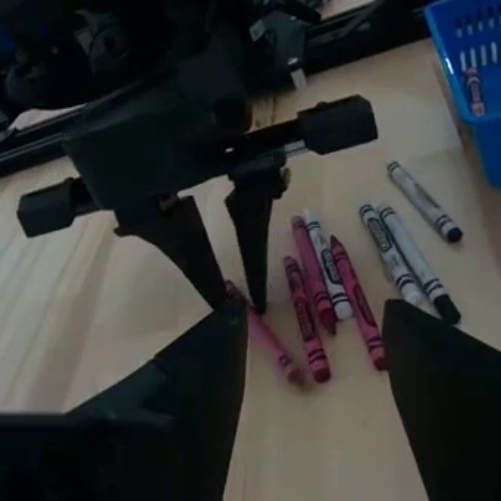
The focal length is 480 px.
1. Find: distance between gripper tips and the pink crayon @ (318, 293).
Distance is 14.4 cm.
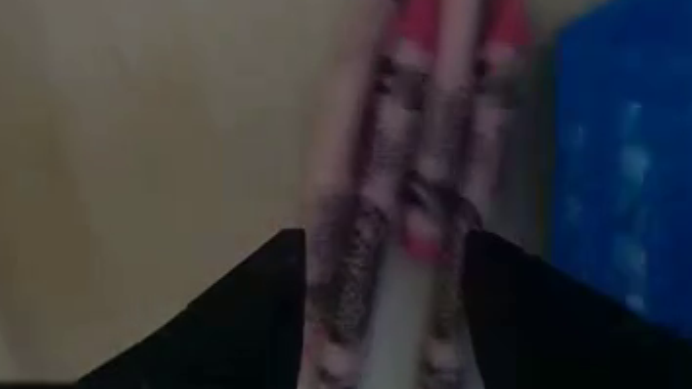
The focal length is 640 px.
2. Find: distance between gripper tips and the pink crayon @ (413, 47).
Distance is 3.8 cm.
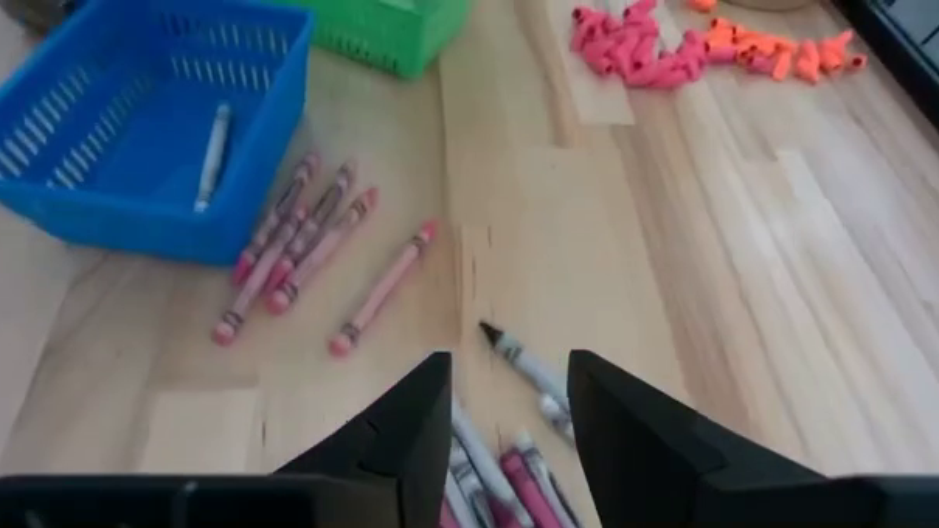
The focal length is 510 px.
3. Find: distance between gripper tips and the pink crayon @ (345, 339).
Distance is 14.0 cm.
